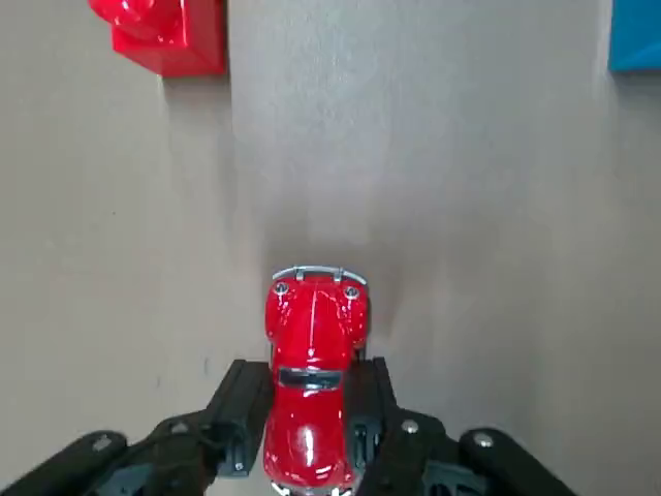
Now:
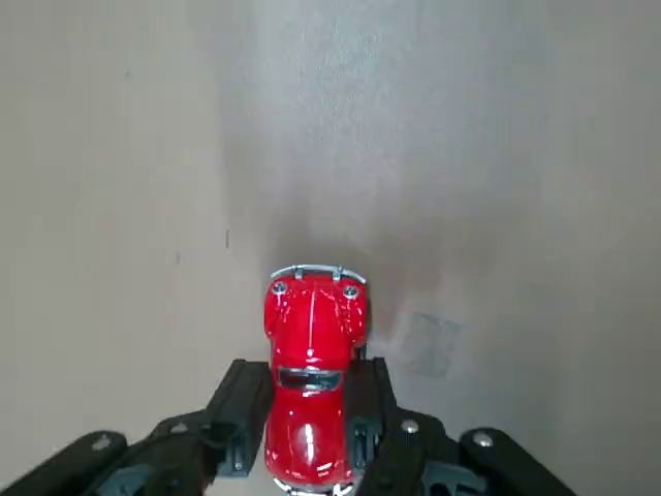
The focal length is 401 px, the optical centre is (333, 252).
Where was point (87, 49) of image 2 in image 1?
[74, 188]
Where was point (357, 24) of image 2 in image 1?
[329, 182]
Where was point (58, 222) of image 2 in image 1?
[40, 344]
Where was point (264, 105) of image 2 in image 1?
[242, 249]
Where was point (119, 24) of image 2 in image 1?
[106, 168]
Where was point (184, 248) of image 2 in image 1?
[163, 373]
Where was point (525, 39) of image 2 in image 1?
[479, 205]
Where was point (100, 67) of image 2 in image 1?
[86, 205]
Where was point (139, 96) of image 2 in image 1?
[123, 234]
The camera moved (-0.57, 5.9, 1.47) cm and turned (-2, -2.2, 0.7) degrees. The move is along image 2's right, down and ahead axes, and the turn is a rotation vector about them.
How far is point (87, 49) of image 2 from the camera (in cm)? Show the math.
Match in image 1: (74, 188)
Lens distortion: small
With the camera's turn undone = (74, 188) rotated by (2, 2.2, -0.7) degrees = (93, 178)
Disparity in y = 178 - 49 = 129 px
Pixels from centre = 178 - 252 = -74 px
Depth = (focal length × move down - pixels from centre × move ahead) / disparity = (401 × 5.9 - (-74) × 1.47) / 129 = (2365.9 - (-108.78)) / 129 = 2474.68 / 129 = 19.2 cm
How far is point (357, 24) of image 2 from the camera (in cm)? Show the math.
Match in image 1: (329, 182)
Lens distortion: small
With the camera's turn undone = (329, 182) rotated by (2, 2.2, -0.7) degrees = (343, 167)
Disparity in y = 167 - 24 = 143 px
Pixels from centre = 167 - 252 = -85 px
Depth = (focal length × move down - pixels from centre × move ahead) / disparity = (401 × 5.9 - (-85) × 1.47) / 143 = (2365.9 - (-124.95)) / 143 = 2490.85 / 143 = 17.4 cm
